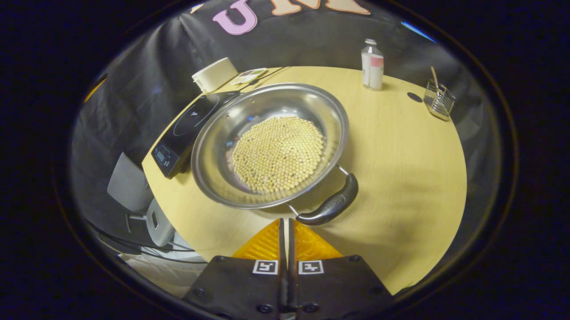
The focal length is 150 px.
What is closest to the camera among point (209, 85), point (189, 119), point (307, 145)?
point (307, 145)

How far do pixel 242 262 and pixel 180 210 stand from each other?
0.294 metres

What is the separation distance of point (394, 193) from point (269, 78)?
58.8 centimetres

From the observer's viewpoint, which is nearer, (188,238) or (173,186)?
(188,238)

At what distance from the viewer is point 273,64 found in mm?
530

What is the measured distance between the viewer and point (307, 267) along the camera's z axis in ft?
0.197

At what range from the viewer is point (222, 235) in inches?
7.98

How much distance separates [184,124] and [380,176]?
50.6 cm

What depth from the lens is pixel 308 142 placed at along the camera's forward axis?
0.785 ft

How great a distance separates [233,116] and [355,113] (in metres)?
0.276

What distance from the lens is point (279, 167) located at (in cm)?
23.0

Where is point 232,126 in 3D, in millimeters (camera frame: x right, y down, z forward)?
(-115, -92, 285)

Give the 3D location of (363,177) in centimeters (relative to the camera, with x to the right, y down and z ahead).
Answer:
(12.5, 2.6, 20.6)

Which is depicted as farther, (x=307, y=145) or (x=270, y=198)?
(x=307, y=145)

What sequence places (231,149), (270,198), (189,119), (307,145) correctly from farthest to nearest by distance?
(189,119)
(231,149)
(307,145)
(270,198)

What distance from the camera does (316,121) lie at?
9.64 inches

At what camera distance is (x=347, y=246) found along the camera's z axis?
0.513ft

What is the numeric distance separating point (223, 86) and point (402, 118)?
74.6 centimetres

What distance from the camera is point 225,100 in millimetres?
344

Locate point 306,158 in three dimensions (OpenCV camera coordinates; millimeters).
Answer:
(33, -9, 225)

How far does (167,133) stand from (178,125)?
2.18 inches

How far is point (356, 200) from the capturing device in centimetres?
18.9
